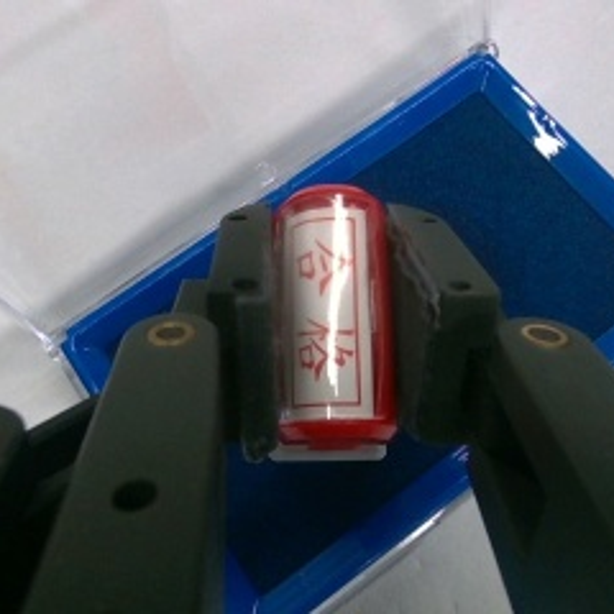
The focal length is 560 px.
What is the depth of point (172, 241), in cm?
15.4
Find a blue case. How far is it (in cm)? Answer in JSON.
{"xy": [466, 154], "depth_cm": 14.0}
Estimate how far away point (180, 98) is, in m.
0.167
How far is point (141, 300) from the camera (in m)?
0.133
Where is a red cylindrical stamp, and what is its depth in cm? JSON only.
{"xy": [336, 344], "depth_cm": 10.0}
